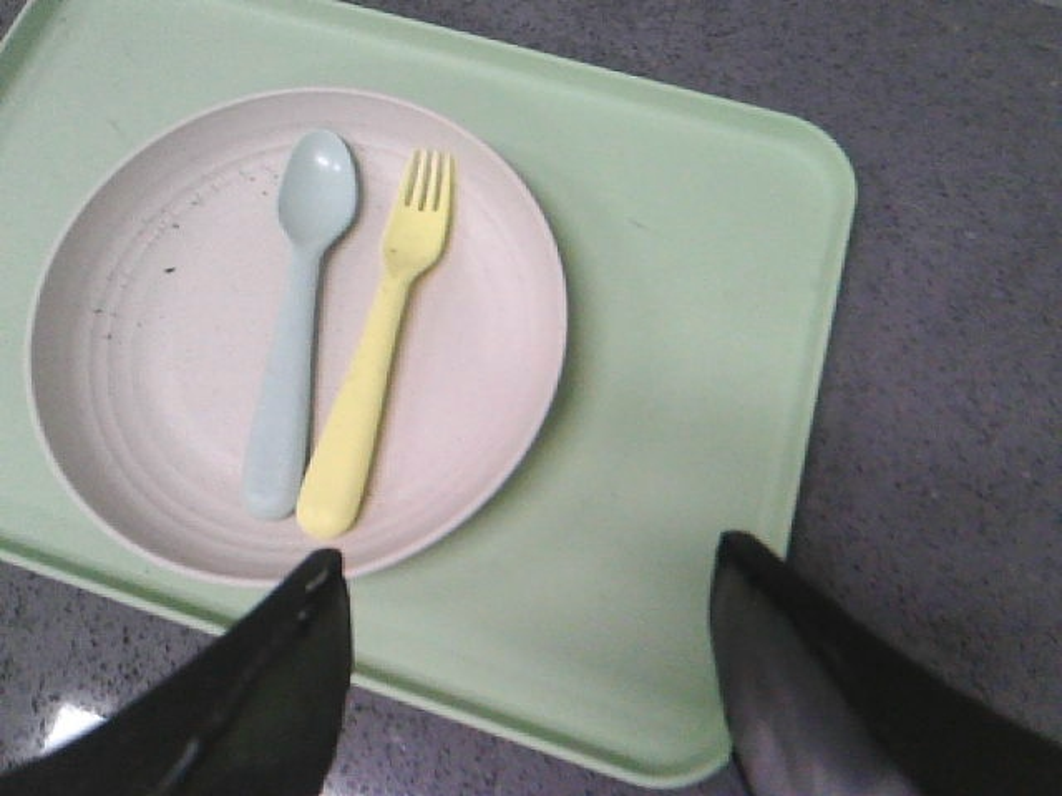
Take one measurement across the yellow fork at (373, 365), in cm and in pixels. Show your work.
True size ≈ 16.3 cm
Edge pixels: (318, 537), (442, 153)
Apparent size = sqrt((442 - 318)^2 + (537 - 153)^2) = 404 px
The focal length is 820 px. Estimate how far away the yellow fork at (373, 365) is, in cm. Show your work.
Depth = focal length * true size / apparent size = 820 * 16.3 / 404 = 33.1 cm
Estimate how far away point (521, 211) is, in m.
0.321
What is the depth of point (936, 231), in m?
0.347
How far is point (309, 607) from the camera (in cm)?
9.4
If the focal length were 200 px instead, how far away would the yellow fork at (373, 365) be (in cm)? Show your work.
Depth = focal length * true size / apparent size = 200 * 16.3 / 404 = 8.1 cm
